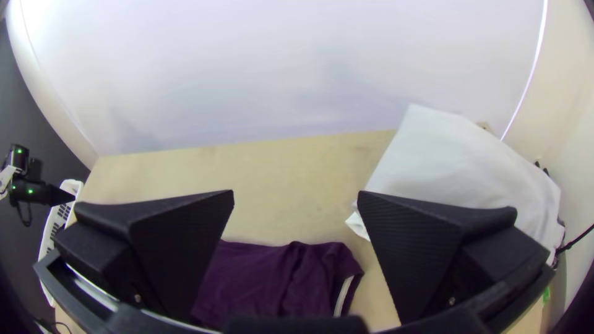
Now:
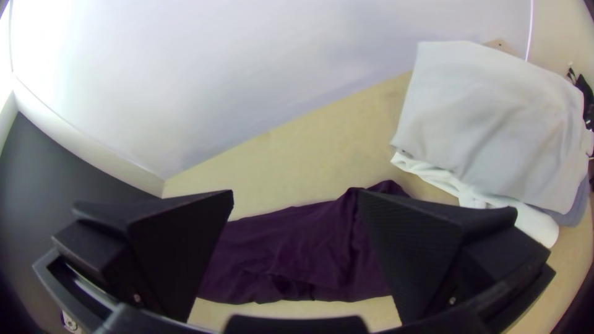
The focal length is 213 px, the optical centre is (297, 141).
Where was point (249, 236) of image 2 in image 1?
hidden
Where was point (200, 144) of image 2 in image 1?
[143, 134]
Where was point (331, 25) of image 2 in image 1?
[321, 57]
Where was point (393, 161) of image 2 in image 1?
[348, 221]
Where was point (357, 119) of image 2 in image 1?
[316, 164]
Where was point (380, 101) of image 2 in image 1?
[346, 152]
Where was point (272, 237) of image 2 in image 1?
hidden
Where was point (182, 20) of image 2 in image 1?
out of view
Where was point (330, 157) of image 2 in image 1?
[276, 197]
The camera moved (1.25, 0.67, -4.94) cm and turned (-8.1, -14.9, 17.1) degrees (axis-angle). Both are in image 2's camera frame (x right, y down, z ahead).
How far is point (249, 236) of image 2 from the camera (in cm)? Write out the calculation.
Match in image 1: hidden, so can't triangulate
Depth by eye: about 37.2 cm
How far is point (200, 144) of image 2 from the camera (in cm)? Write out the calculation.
Match in image 1: (143, 134)
Lens distortion: too large to triangulate
Depth by eye: about 78.6 cm
